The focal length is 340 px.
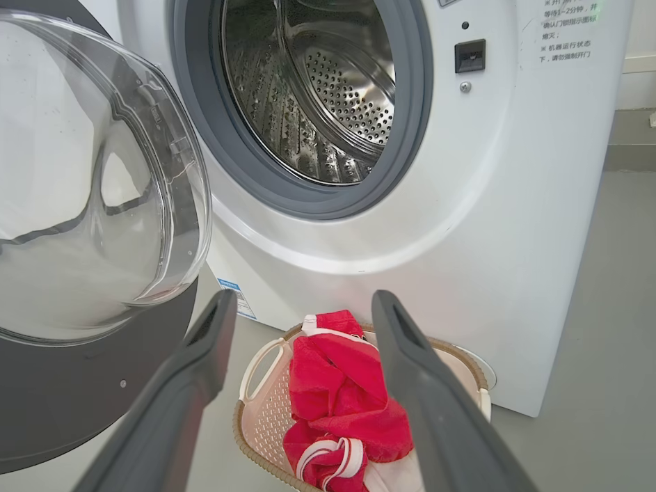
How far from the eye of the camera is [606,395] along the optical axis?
1.620ft

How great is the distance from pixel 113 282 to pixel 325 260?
303 mm

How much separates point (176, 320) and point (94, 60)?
29.1 cm

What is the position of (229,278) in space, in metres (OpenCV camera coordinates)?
(-0.206, 0.066, 0.704)

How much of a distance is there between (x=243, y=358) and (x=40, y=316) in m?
0.507

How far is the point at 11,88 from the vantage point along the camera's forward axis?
24.3cm

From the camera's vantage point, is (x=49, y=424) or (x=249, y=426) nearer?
(x=49, y=424)

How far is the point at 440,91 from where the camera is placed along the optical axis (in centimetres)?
32.1

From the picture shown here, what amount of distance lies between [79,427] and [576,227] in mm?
475

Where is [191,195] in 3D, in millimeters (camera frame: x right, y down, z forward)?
(-156, -60, 384)

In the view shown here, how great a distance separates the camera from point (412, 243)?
1.395ft

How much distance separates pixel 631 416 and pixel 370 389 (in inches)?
13.86

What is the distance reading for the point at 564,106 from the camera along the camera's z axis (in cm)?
26.7

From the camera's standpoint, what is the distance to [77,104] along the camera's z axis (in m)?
0.280

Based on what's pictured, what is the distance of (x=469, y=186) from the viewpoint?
0.347 metres

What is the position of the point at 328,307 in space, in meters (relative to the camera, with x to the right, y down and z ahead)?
(0.001, 0.102, 0.576)

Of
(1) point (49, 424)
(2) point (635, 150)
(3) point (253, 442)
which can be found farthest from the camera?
(2) point (635, 150)

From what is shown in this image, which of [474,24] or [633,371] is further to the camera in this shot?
[633,371]

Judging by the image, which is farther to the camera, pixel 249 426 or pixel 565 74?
pixel 249 426

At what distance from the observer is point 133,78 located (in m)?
0.322

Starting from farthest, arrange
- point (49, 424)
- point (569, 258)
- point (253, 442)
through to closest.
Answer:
point (253, 442) > point (569, 258) > point (49, 424)

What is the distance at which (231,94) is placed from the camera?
55.0 centimetres

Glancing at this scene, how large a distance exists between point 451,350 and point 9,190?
0.489 metres
